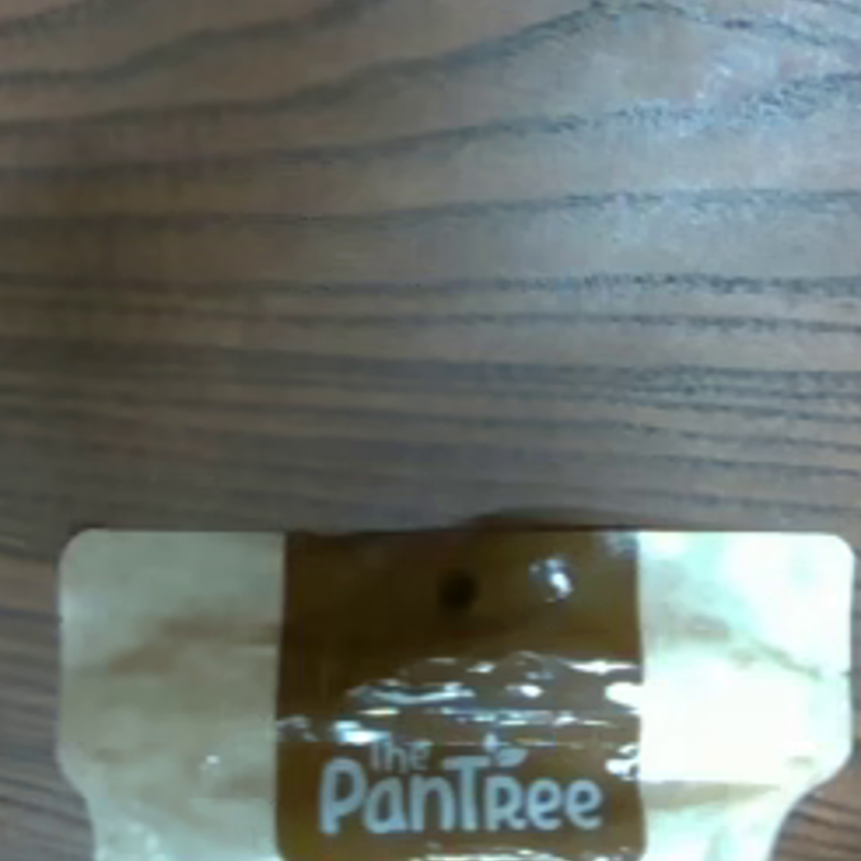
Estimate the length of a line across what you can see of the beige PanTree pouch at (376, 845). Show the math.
Real span ~ 13.5 cm
Edges: (96, 845), (771, 845)
Span in the image = 771 - 96 = 675 px
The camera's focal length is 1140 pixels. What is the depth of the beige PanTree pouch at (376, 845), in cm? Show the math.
Depth = focal length * real span / span in the image = 1140 * 13.5 / 675 = 22.8 cm
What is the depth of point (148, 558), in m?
0.221
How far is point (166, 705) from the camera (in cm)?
21.6
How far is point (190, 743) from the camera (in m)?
0.214
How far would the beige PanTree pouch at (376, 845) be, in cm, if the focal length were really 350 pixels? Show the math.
Depth = focal length * real span / span in the image = 350 * 13.5 / 675 = 7.0 cm
